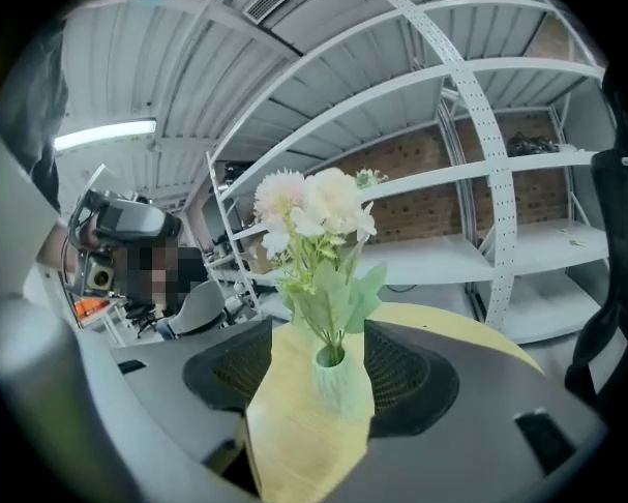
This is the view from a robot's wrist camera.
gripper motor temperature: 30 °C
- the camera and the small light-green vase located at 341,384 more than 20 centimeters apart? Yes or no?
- no
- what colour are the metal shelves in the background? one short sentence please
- the shelves are white.
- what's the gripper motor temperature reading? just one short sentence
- the gripper motor is at 30 °c.
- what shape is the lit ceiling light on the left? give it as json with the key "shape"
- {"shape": "long thin rectangle"}
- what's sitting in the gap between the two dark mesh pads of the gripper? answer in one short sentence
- a vase with flowers in it is between the pads.
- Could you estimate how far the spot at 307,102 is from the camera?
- 94.5 centimeters
